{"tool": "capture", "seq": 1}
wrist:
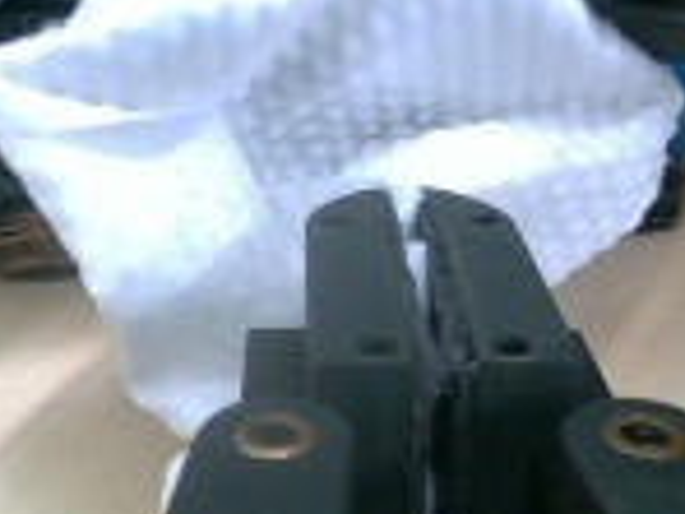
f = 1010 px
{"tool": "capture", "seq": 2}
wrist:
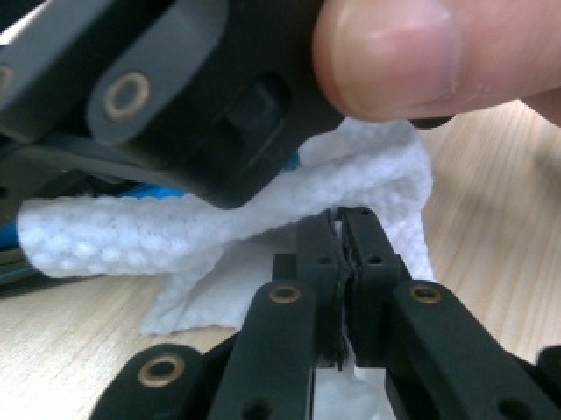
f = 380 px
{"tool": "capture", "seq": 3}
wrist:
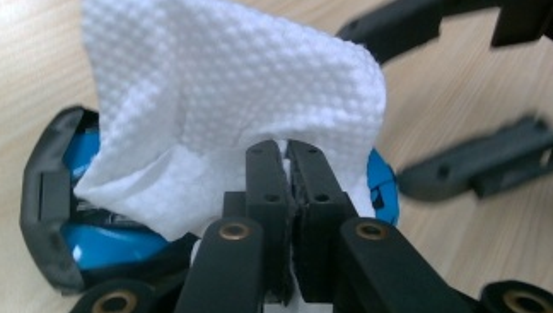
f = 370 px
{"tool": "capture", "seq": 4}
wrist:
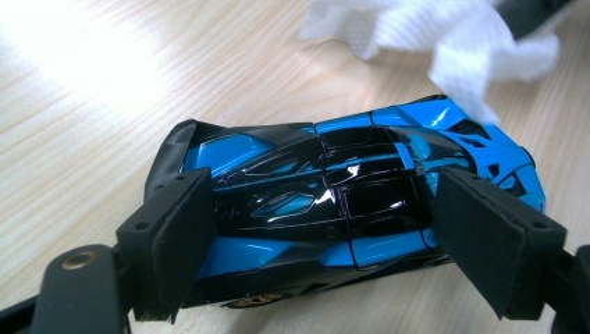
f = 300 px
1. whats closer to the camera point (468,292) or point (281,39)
Point (468,292).
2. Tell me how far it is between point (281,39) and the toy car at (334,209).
13.8cm.
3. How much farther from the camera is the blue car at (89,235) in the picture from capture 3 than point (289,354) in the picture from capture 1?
3.8cm.
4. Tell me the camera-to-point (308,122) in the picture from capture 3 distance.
9.2cm.
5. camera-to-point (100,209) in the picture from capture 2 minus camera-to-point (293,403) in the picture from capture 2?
2.7cm.
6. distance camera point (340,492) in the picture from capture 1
5.3cm.
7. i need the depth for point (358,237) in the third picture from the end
7.9cm.
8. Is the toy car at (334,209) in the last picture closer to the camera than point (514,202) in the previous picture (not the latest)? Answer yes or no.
Yes.
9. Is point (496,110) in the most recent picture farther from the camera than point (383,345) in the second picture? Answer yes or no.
Yes.
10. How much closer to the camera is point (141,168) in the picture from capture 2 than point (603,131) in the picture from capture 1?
7.6cm.
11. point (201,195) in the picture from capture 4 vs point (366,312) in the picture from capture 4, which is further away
Point (366,312) in the picture from capture 4.
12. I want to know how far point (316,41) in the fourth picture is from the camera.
19.3cm.
